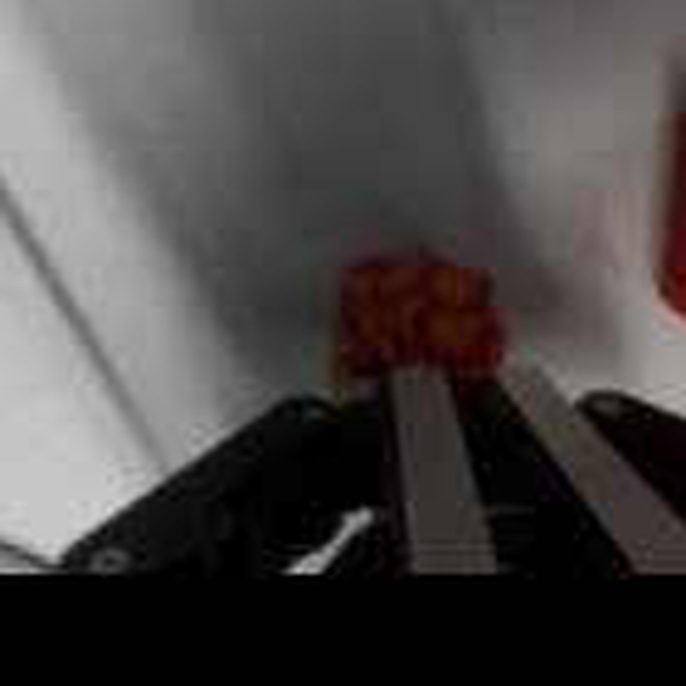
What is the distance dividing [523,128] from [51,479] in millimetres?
180

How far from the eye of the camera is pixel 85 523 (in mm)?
200

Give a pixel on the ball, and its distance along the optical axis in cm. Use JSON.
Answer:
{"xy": [415, 313], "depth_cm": 13.9}

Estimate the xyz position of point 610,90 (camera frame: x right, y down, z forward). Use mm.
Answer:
(69, -66, 151)

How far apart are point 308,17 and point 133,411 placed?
126 millimetres

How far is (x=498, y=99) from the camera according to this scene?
0.495 feet

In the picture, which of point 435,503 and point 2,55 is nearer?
point 435,503

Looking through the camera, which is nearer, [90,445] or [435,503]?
[435,503]

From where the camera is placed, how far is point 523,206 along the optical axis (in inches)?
6.41

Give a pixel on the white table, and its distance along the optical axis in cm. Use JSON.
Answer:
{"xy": [124, 211], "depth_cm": 15.9}

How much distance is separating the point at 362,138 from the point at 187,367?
0.085 meters

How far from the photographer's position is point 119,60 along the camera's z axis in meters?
0.143

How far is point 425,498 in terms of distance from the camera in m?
0.085

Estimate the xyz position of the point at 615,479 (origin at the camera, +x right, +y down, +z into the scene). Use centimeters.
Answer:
(3.8, 1.9, 8.8)

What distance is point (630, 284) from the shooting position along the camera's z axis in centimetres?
17.3

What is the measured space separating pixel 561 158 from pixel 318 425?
0.104m

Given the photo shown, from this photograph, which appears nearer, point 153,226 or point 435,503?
point 435,503

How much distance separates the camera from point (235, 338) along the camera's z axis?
17.5 centimetres

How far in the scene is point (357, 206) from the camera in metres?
0.161
